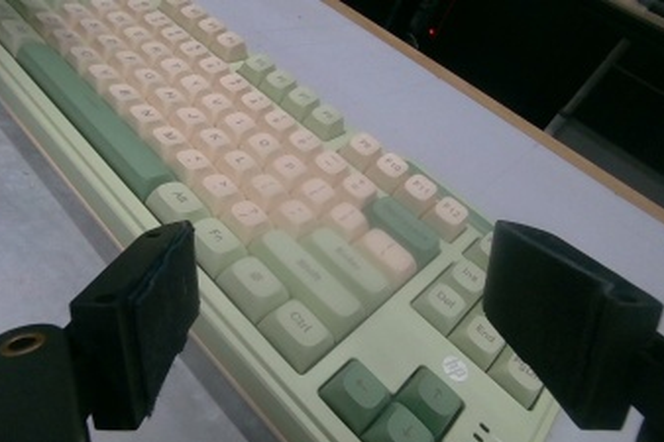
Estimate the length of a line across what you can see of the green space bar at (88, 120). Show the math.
True size ≈ 1.7 cm
Edge pixels: (79, 129), (107, 104)
Size in pixels = √((107 - 79)² + (129 - 104)²) = 38 px
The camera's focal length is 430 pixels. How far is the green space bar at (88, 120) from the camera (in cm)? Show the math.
Distance from the camera = focal length · true size / size in pixels = 430 · 1.7 / 38 = 19.2 cm
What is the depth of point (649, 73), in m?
1.266
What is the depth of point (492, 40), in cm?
161.6
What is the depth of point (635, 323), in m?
0.067
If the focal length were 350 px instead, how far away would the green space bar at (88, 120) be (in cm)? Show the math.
Distance from the camera = focal length · true size / size in pixels = 350 · 1.7 / 38 = 15.7 cm
